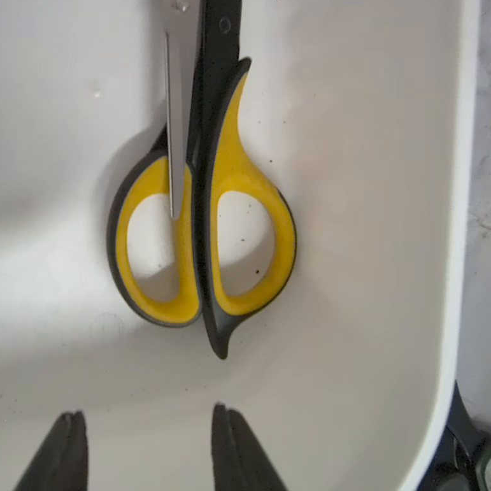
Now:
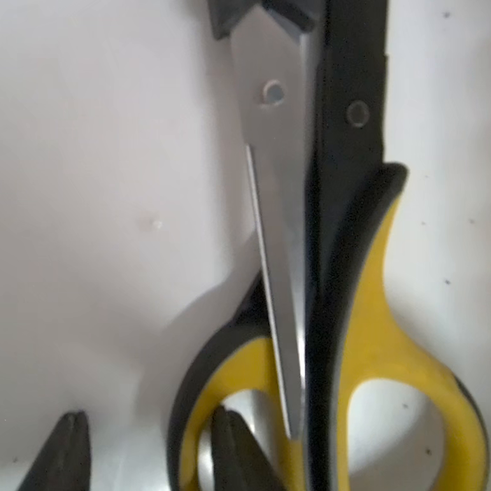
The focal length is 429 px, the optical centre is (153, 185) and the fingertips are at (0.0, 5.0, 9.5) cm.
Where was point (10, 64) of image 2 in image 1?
out of view
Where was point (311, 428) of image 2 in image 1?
[195, 214]
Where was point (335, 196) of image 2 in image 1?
[211, 75]
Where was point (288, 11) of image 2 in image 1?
out of view
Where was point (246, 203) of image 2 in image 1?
[161, 76]
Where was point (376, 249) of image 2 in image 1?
[232, 107]
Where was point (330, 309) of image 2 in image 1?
[207, 143]
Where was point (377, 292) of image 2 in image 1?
[234, 132]
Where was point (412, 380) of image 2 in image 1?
[252, 190]
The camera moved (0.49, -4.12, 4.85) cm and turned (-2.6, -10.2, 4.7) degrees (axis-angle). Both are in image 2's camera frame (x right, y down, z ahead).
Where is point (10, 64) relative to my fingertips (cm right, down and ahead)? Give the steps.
Match in image 1: out of view, so can't triangulate
Depth by eye ≈ 8.1 cm
Right of the camera ≈ -2.7 cm
Down from the camera ≈ -2.1 cm
From the fingertips = (right, down, depth) - fingertips = (-2.7, -2.1, 8.1) - (0.0, 5.0, 9.5) = (-2.7, -7.1, -1.4) cm
If I closed now, would that point be between the fingertips? no
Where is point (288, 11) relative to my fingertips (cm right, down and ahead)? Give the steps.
Match in image 1: out of view, so can't triangulate
Depth by eye ≈ 7.6 cm
Right of the camera ≈ 2.4 cm
Down from the camera ≈ -2.9 cm
From the fingertips = (right, down, depth) - fingertips = (2.4, -2.9, 7.6) - (0.0, 5.0, 9.5) = (2.4, -7.9, -1.9) cm
If I closed now, would that point be between the fingertips? no
